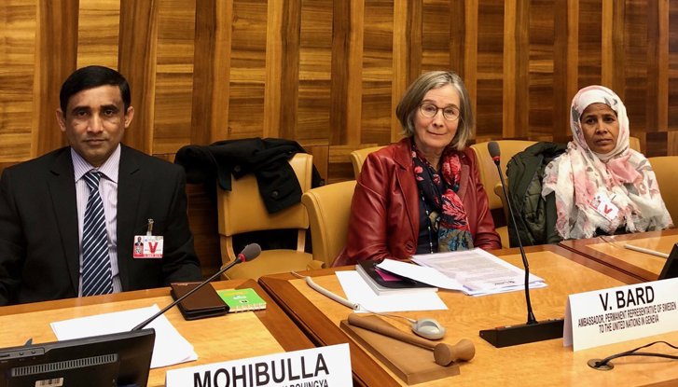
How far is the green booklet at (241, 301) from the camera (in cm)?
196.8
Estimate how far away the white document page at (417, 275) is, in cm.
219.5
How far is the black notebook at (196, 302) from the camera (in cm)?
190.1
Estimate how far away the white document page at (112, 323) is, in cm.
174.1
